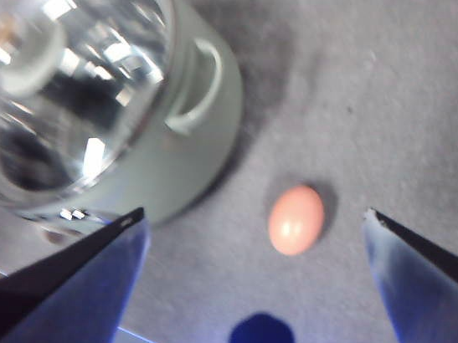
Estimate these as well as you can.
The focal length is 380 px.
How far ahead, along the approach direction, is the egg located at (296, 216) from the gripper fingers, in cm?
around 15.2 cm

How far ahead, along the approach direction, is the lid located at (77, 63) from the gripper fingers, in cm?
around 29.1 cm

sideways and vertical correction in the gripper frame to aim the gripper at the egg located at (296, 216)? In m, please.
right: 0.034 m and down: 0.095 m

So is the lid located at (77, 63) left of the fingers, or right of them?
left

